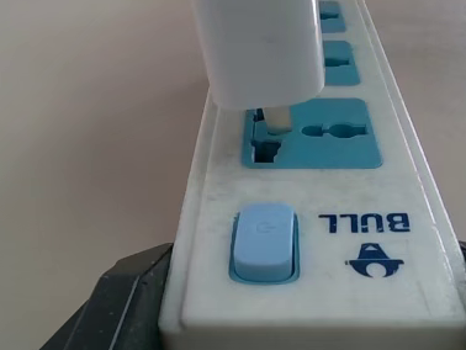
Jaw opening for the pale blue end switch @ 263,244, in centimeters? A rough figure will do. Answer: 1 cm.
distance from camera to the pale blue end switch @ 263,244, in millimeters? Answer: 89 mm.
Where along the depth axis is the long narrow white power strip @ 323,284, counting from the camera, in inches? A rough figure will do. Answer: 3 in.
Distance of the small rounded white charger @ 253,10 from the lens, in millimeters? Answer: 84 mm.
